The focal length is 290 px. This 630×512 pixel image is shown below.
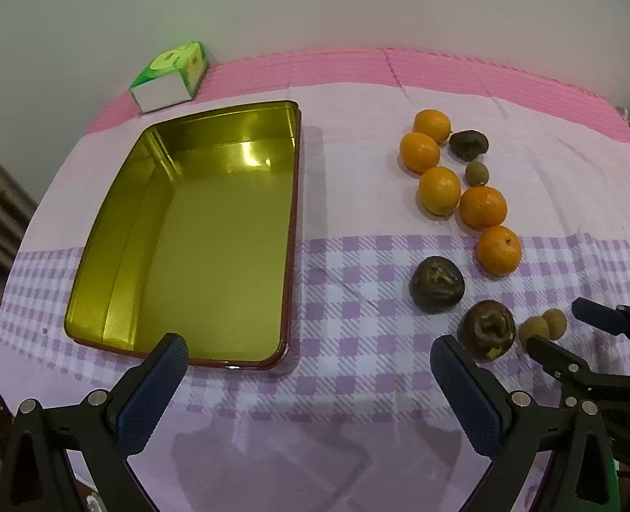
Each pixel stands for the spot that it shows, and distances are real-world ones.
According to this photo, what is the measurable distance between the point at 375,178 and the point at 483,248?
115 millimetres

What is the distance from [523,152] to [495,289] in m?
0.20

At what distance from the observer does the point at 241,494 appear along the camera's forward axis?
0.14 metres

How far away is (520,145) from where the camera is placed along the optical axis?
0.888ft

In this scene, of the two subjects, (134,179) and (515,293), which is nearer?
(515,293)

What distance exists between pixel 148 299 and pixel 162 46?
1.549ft

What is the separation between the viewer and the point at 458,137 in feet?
0.80

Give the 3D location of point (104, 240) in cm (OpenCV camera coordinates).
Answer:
(-18.5, -1.2, 20.5)

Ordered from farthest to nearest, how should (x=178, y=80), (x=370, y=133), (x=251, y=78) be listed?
(x=251, y=78)
(x=178, y=80)
(x=370, y=133)

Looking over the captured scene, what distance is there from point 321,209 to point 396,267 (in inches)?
3.12

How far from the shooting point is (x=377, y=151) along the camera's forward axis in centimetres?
27.2

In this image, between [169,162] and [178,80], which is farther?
[178,80]

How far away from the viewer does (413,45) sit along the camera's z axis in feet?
1.27

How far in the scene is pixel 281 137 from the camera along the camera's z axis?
28.6 centimetres

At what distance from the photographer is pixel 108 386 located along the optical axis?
17.5 cm

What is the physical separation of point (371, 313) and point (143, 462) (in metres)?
0.21

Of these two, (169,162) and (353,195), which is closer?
(353,195)

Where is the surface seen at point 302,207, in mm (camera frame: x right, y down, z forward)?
(-11, -41, 243)

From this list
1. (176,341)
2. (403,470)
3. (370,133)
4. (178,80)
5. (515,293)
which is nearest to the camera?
(176,341)

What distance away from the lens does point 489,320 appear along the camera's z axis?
161 mm

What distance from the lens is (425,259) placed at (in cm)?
19.6

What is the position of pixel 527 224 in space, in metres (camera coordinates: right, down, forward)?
(0.201, -0.029, 0.219)

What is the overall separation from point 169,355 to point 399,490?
0.533 ft
